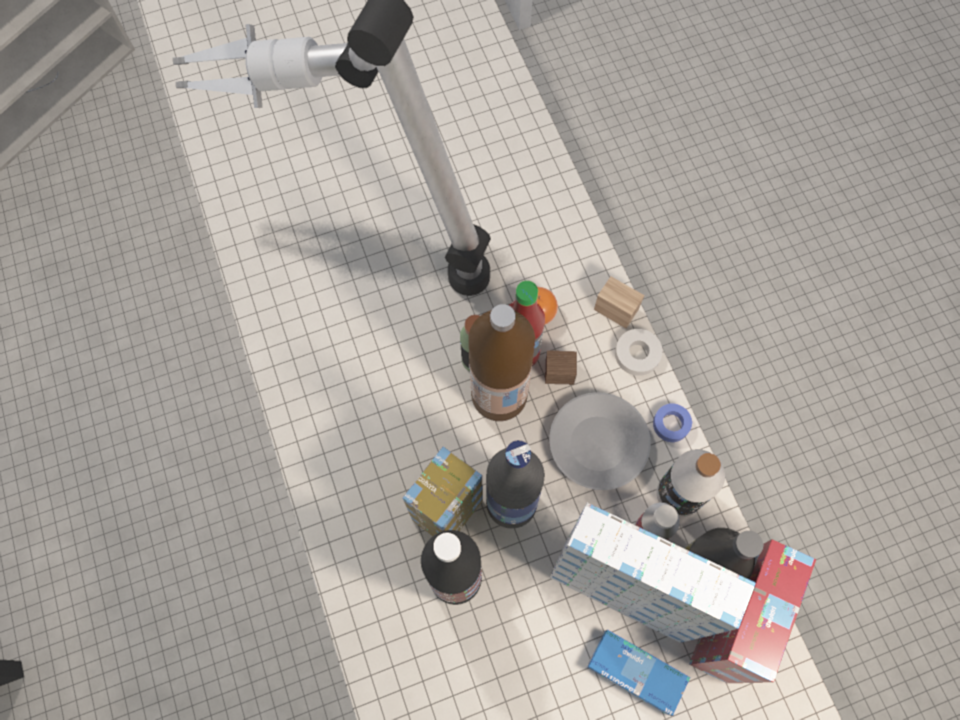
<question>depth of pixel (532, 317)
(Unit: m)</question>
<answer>1.24 meters.</answer>
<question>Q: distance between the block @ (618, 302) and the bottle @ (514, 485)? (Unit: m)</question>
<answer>0.40 meters.</answer>
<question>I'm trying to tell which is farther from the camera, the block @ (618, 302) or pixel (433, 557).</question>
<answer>The block @ (618, 302).</answer>
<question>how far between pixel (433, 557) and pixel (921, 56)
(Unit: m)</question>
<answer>2.08 meters.</answer>
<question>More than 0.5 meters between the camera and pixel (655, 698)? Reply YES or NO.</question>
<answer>YES.</answer>
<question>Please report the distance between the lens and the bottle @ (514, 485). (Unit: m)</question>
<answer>1.11 meters.</answer>
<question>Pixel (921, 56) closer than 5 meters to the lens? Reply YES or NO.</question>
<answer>YES.</answer>
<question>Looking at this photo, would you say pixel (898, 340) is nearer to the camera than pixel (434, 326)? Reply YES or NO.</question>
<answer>NO.</answer>
